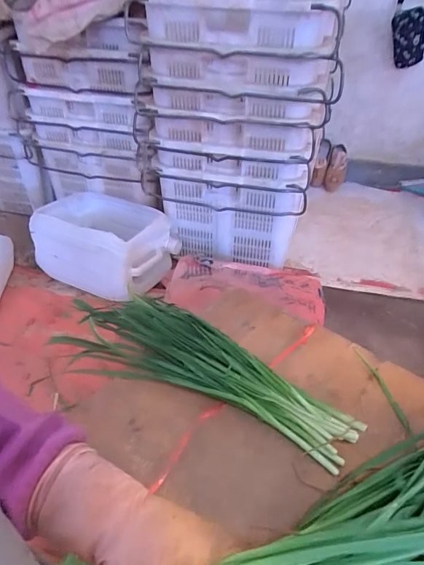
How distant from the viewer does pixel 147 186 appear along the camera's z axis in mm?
1356

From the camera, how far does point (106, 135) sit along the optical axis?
4.148ft

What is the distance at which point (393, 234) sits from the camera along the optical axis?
1.759 m

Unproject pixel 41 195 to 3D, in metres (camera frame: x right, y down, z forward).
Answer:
(-0.660, -0.337, 1.564)

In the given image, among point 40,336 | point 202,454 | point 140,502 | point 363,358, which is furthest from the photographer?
point 40,336

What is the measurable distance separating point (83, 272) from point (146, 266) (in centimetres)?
18.7

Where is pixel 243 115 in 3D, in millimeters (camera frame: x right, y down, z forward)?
(82, -434, 1050)

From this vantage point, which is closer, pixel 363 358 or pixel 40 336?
pixel 363 358

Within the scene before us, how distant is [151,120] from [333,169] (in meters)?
1.326

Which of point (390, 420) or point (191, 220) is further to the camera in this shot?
point (191, 220)

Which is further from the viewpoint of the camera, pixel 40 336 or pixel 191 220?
pixel 191 220

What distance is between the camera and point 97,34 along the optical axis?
1.036m

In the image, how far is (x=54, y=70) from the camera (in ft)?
3.740

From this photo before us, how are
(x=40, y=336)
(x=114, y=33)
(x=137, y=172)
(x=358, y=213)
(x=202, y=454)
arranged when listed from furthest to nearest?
(x=358, y=213)
(x=137, y=172)
(x=40, y=336)
(x=114, y=33)
(x=202, y=454)

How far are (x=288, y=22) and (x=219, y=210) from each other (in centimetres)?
52.5

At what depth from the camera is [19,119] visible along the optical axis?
51.60 inches

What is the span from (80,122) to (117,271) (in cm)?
50.3

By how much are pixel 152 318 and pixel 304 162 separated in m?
0.719

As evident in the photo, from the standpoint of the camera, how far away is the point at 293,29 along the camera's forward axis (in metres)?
1.013

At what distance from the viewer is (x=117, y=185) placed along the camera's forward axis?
142.5 centimetres

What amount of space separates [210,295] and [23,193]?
95.8 centimetres

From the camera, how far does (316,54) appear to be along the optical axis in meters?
0.940

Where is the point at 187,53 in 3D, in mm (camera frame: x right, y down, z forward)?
(-56, -524, 926)
